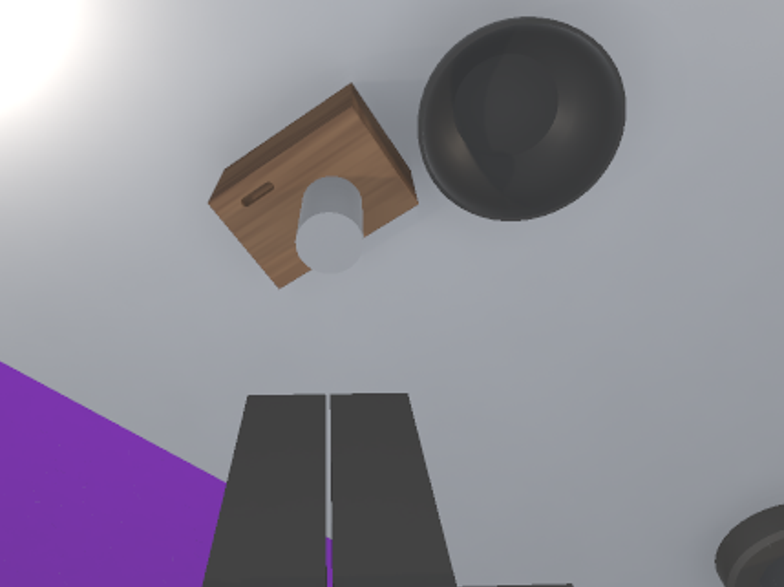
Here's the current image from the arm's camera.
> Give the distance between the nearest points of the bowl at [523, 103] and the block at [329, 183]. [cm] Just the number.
1.0
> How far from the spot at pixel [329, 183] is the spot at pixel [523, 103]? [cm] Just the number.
10.2
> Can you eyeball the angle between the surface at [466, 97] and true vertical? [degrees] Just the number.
89
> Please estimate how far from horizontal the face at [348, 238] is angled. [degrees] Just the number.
0
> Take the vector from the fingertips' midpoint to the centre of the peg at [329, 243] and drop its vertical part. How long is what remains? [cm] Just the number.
3.1
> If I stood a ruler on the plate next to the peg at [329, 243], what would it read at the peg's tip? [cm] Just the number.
3.9
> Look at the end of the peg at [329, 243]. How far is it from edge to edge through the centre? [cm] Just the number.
2.6
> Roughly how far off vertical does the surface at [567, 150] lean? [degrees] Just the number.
41
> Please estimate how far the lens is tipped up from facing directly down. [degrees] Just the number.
30
